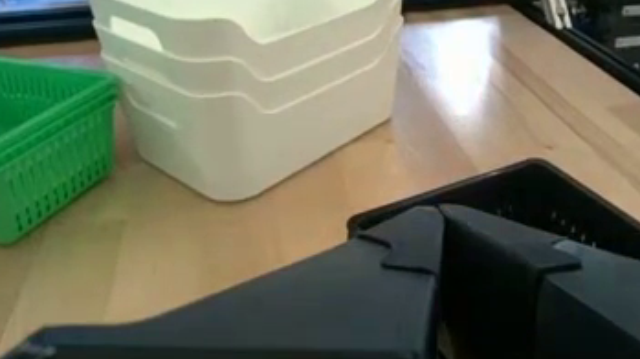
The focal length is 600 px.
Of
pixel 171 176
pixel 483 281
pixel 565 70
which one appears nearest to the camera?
pixel 483 281

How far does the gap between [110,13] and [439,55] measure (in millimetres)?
376

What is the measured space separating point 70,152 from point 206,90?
11.5 centimetres

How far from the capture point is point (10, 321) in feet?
1.146

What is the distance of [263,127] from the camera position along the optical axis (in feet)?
1.306

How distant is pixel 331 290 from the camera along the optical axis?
5.6 centimetres

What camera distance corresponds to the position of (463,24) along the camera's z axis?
2.445 ft

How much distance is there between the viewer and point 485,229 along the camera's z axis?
0.283 ft

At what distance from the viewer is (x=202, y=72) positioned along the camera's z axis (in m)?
0.356

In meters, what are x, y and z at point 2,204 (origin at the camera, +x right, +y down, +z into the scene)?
(-0.192, 0.014, 0.386)

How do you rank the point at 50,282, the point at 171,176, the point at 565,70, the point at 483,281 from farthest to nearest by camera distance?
the point at 565,70
the point at 171,176
the point at 50,282
the point at 483,281

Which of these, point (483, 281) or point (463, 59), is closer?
point (483, 281)

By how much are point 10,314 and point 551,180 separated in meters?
0.304

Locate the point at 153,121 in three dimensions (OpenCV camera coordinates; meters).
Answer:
(-0.114, -0.041, 0.421)

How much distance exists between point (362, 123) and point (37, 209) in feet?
0.781

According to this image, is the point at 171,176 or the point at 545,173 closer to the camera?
the point at 545,173

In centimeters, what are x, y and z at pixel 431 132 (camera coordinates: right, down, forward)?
(9.6, -4.0, 49.8)

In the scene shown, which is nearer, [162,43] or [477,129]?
[162,43]

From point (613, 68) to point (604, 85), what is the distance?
41mm

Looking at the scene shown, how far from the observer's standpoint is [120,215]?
1.415 feet

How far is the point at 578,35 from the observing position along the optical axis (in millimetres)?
674

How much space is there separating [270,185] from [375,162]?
8.5 cm

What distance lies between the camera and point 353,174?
45.3 centimetres
